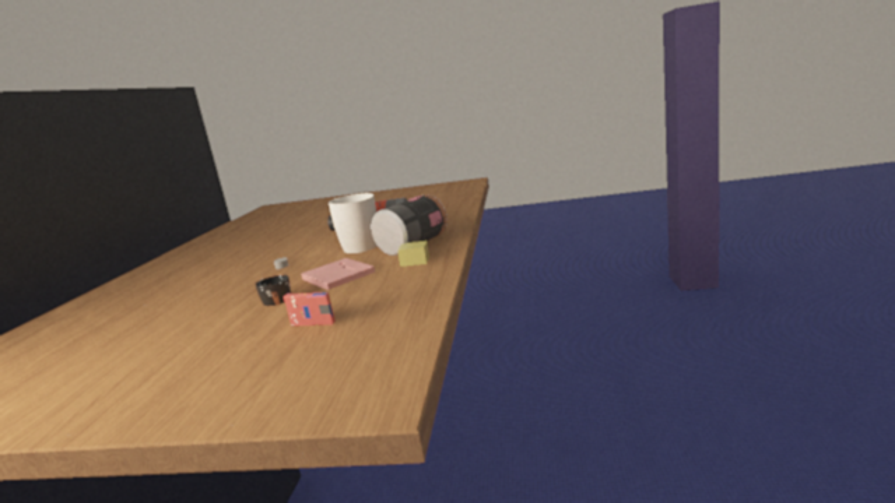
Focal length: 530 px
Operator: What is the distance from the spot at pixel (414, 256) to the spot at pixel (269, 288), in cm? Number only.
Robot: 20.5
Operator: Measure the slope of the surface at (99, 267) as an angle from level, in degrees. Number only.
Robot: 90
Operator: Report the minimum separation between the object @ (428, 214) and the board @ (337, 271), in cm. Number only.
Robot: 5.0
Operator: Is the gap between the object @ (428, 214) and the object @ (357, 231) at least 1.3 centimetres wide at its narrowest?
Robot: yes
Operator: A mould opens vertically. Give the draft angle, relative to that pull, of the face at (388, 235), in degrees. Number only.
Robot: 0
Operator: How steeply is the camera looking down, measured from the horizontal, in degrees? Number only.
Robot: 17
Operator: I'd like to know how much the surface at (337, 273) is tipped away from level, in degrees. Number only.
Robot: 3
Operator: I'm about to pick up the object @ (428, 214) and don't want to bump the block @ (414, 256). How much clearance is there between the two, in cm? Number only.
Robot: 0.8
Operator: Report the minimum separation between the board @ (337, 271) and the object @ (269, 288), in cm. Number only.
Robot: 4.0
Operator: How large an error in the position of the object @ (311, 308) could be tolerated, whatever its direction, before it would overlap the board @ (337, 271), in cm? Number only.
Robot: 10.4
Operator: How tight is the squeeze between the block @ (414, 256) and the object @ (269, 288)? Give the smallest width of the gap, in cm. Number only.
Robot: 15.5
